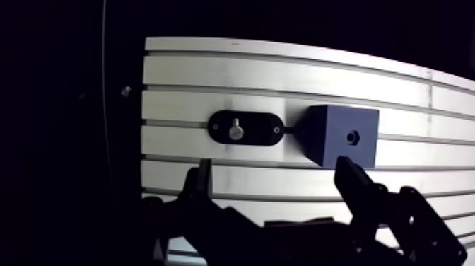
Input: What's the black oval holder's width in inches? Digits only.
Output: 1.7
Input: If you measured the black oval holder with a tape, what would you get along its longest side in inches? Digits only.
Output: 4.2
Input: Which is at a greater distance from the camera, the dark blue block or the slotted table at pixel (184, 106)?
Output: slotted table
